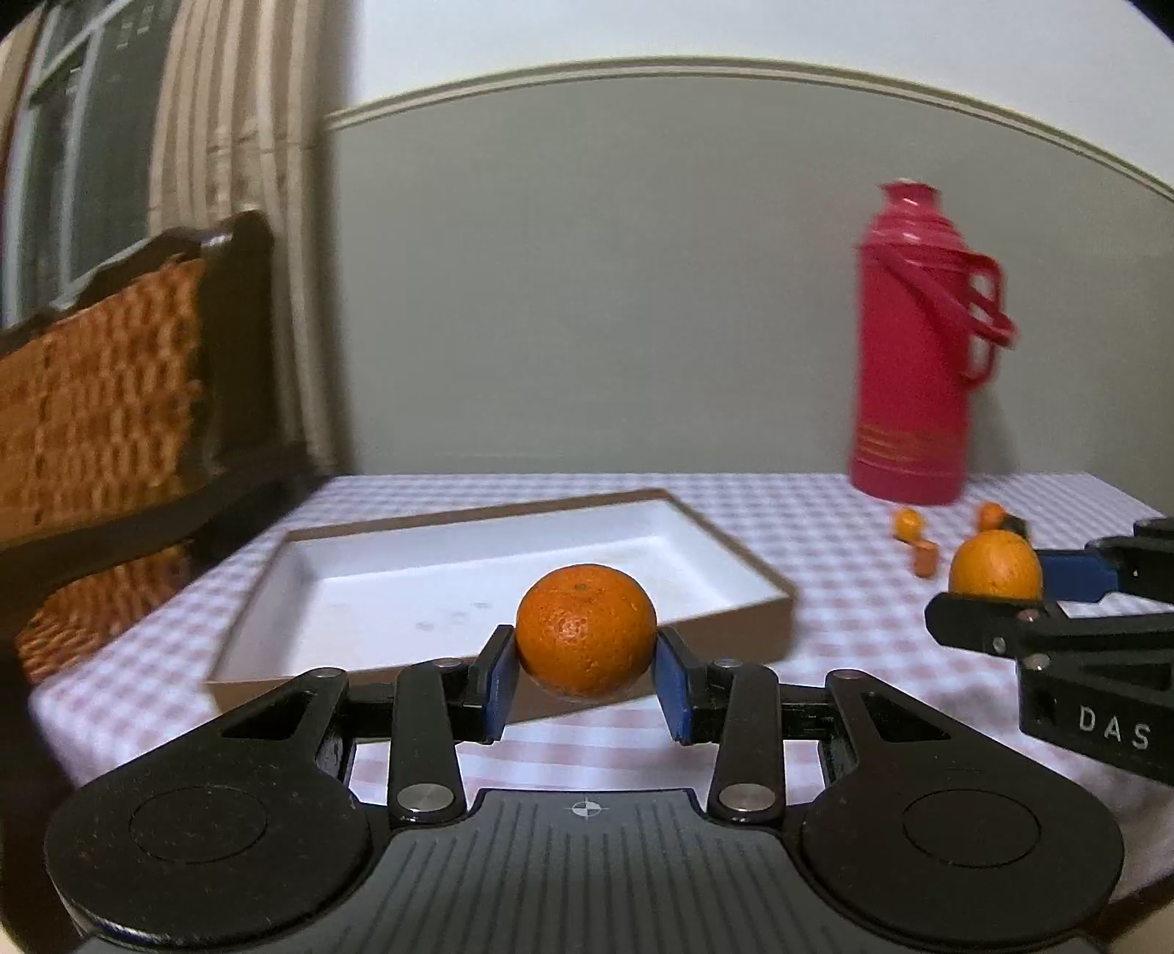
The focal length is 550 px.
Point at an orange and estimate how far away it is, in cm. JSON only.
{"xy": [585, 630], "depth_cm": 13.5}
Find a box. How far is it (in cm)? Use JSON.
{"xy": [373, 597], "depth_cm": 38.9}
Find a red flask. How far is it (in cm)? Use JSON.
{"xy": [919, 372], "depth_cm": 49.7}
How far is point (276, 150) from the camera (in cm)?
57.3
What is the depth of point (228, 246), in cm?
53.2
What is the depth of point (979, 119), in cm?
48.4
